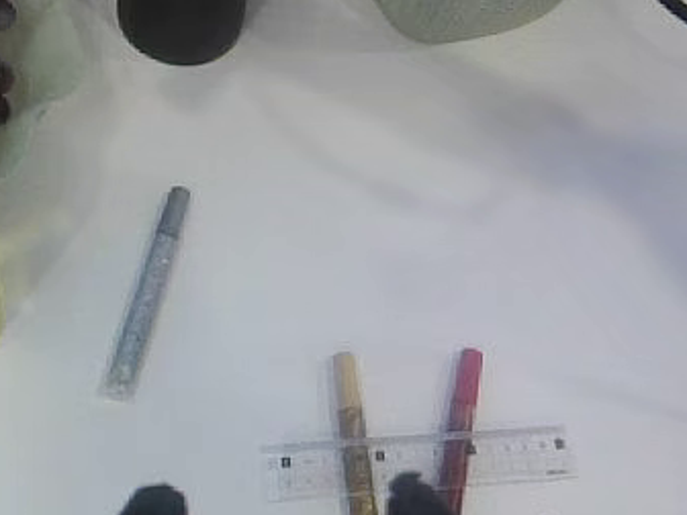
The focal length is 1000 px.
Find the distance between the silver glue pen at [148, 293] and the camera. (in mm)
533 mm
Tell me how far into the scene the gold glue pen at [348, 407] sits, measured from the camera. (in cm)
53.0 cm
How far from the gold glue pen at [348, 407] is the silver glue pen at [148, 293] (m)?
0.123 m
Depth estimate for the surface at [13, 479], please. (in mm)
484 mm
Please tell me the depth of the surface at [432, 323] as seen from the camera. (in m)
0.576 m
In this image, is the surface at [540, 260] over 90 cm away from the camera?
no
